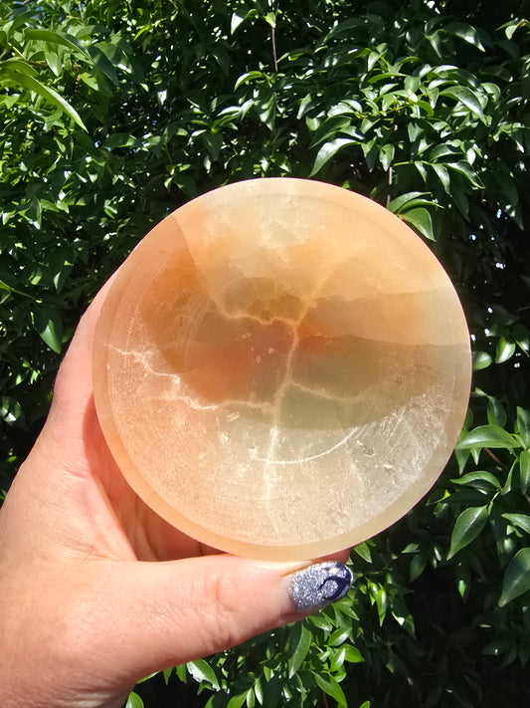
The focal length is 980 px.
Q1. how wide is the translucent orange stone at x=281, y=369, more than 5 centimetres? Answer yes or no.
A1. yes

Q2. I'd like the distance from the camera to the translucent orange stone at x=281, y=369. Use cm.
A2. 26 centimetres

